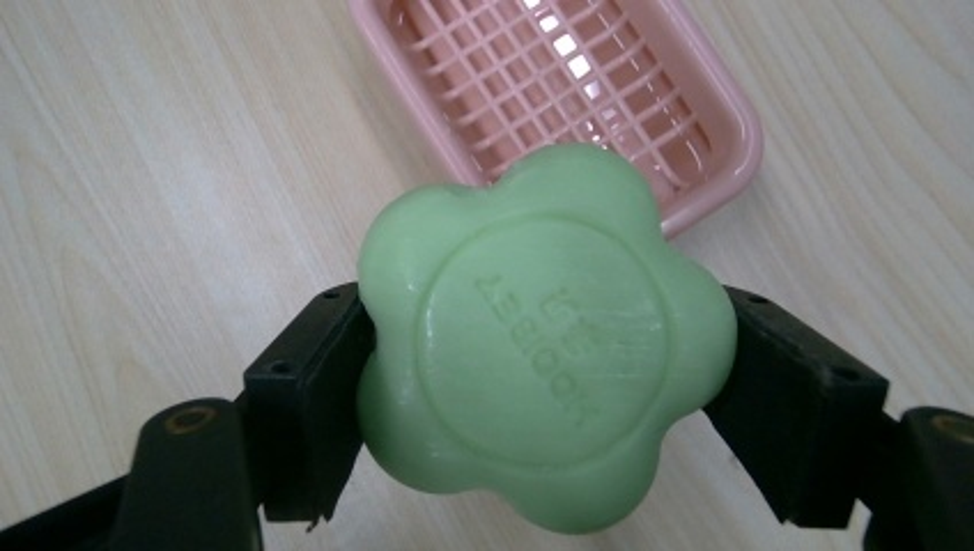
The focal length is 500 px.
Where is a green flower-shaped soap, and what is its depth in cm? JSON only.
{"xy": [557, 327], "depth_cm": 7.1}
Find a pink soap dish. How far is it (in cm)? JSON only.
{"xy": [522, 74], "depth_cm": 16.8}
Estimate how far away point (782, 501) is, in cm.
7.3
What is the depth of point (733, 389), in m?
0.085
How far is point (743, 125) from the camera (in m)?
0.146
